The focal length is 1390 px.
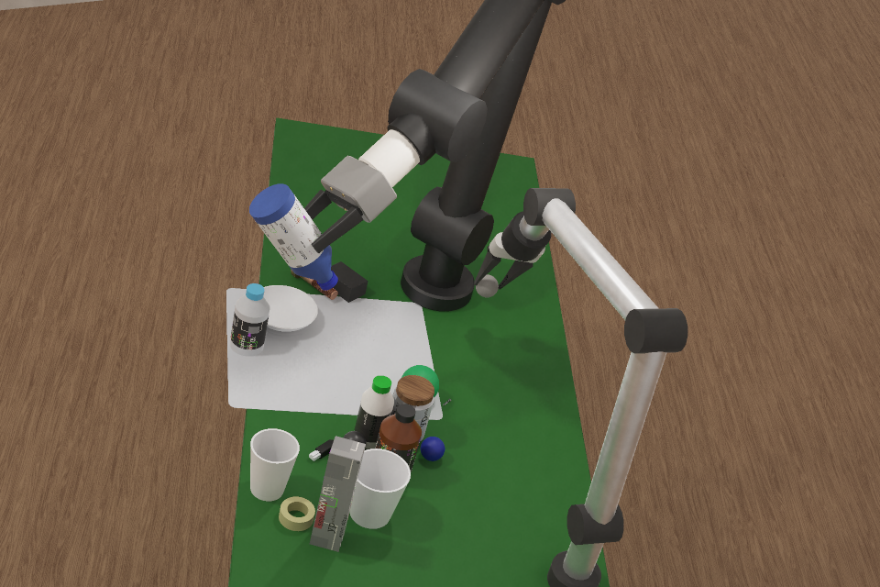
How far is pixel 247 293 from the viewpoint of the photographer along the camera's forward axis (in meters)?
2.31

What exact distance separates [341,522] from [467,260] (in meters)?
0.67

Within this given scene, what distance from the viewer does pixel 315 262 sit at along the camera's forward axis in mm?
2052

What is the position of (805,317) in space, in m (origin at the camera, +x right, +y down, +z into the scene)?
(1.127, 0.075, 4.281)

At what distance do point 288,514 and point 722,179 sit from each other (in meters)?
3.12

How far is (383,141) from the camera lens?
2088 millimetres

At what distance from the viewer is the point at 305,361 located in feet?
7.83

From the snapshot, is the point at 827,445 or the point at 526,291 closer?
the point at 526,291

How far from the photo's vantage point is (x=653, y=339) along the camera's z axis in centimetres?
182.1

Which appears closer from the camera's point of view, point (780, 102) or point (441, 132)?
point (441, 132)

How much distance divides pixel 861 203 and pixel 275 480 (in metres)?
3.39

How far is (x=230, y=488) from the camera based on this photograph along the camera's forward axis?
10.601 feet

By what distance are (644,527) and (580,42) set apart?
259.4 centimetres

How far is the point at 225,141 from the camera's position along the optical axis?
4.39 meters

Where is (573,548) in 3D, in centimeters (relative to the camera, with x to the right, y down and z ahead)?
(19.7, 37.8, 205.2)

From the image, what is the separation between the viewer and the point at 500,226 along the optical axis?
112.00 inches

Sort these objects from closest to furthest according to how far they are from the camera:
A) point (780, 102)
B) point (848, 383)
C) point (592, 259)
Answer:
point (592, 259)
point (848, 383)
point (780, 102)
